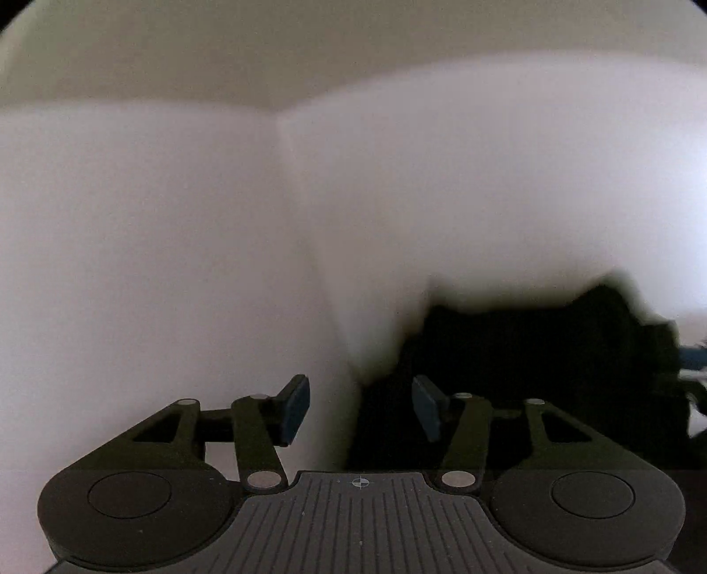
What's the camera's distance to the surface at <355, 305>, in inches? 16.9 inches
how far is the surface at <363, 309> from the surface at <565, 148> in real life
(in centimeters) 32.9 centimeters
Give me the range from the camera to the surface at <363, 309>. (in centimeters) 43.1 centimeters
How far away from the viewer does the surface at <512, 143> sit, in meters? 0.315 meters
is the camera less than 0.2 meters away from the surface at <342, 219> nope
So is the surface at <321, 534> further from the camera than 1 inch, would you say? yep
